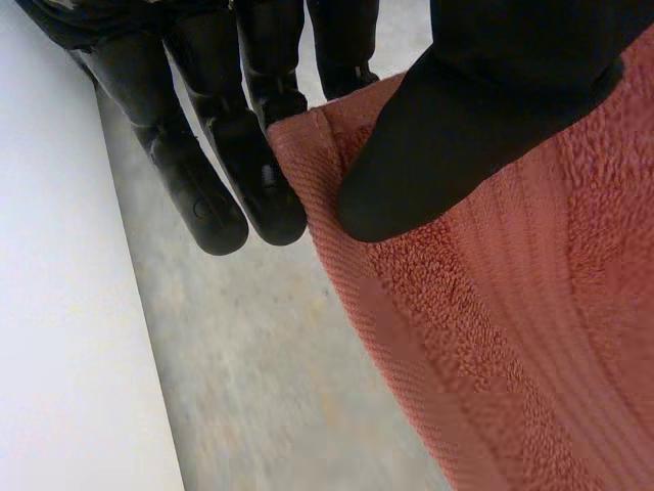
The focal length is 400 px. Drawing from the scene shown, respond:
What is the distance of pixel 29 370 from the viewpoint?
1.364 feet

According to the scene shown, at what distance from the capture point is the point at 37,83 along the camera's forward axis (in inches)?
28.36

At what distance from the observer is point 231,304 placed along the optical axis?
0.67 metres

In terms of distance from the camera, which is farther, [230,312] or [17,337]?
[230,312]

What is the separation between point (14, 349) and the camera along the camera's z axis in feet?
1.35

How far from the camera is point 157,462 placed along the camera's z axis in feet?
1.77

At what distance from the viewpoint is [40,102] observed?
0.70 metres

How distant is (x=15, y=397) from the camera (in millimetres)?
387

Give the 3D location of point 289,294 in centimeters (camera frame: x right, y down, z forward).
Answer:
(-6.2, 7.3, 65.2)

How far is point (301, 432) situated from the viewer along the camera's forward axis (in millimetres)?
537

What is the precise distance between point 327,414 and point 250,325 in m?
0.19

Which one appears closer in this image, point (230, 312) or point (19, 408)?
point (19, 408)

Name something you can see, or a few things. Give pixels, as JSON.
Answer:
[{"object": "towel", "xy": [511, 327]}]

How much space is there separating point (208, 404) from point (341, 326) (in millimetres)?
228

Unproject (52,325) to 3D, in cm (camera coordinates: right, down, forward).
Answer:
(-33.2, 9.3, 47.9)

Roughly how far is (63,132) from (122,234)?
0.694 ft

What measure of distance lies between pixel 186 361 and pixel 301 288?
0.713ft

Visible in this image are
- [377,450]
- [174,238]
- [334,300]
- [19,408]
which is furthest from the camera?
[174,238]
